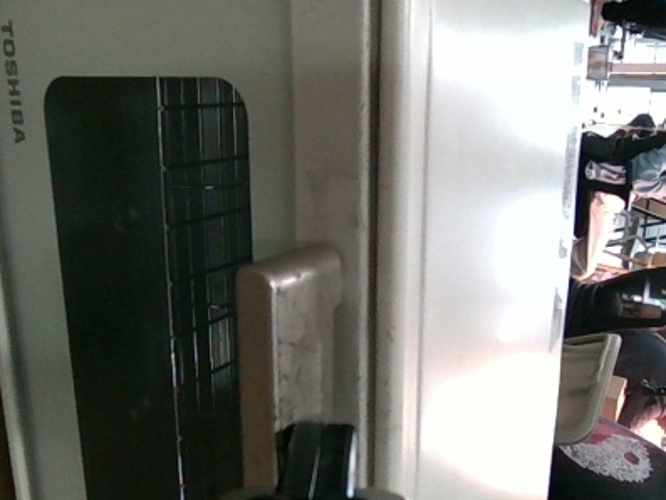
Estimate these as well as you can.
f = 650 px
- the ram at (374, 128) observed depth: Not visible.
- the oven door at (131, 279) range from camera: 22.8 cm.
